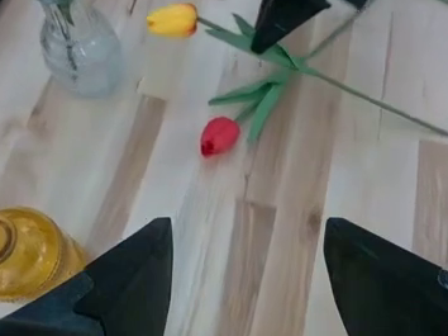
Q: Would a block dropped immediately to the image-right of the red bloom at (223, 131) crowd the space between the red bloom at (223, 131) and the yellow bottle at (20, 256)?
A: no
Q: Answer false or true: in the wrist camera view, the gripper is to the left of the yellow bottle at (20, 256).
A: false
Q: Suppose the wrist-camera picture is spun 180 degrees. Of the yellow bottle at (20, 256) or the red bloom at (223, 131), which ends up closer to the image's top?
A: the yellow bottle
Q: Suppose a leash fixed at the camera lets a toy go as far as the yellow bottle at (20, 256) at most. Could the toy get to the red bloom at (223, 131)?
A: no
